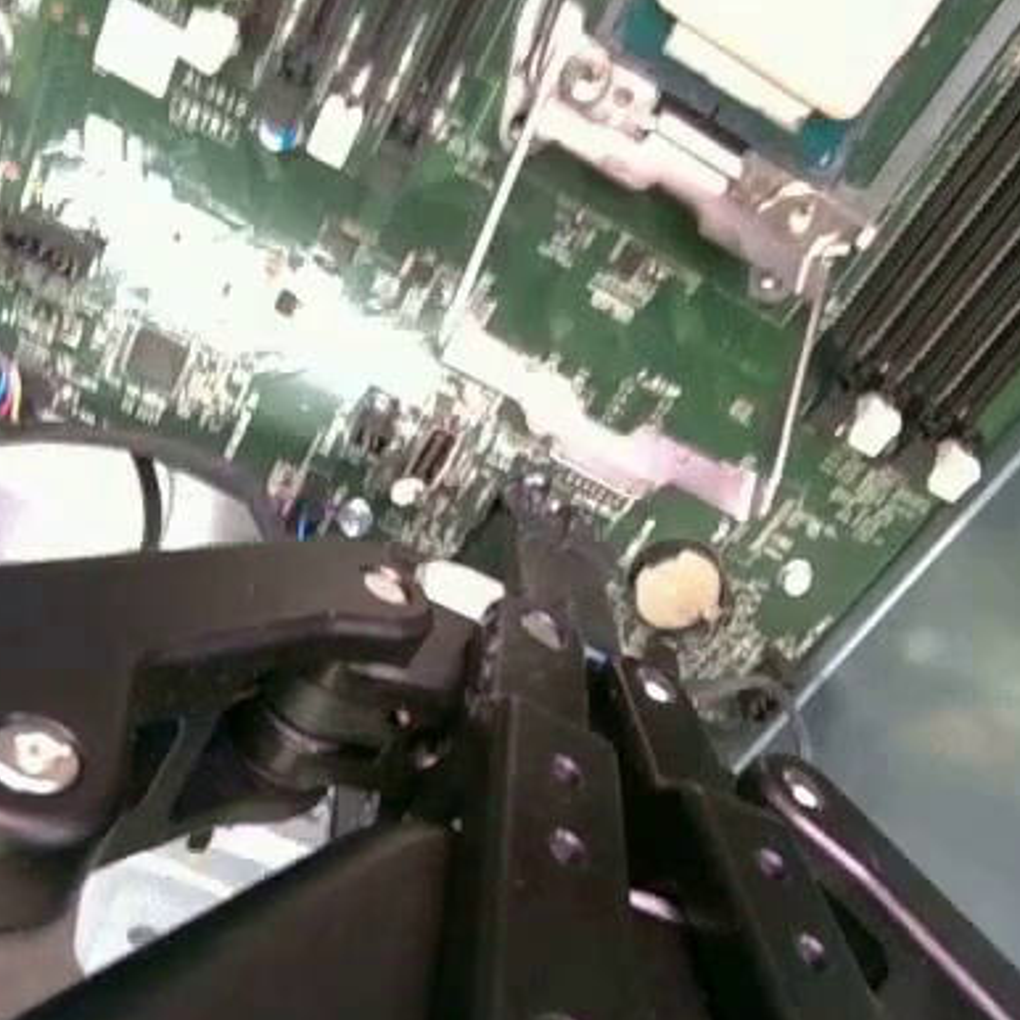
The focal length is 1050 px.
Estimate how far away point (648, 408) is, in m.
0.218
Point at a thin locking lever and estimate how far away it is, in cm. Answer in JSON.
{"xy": [498, 218], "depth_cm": 19.8}
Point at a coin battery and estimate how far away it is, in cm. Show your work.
Location: (672, 590)
Edge pixels: (630, 596), (723, 577)
Apparent size = √((723 - 630)² + (596 - 577)²) = 95 px
Physical size ≈ 2.1 cm
Distance = focal length × physical size / apparent size = 1050 × 2.1 / 95 = 23.2 cm
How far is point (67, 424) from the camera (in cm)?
21.5
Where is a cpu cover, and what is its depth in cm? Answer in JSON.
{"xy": [656, 146], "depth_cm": 18.4}
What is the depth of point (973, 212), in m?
0.194
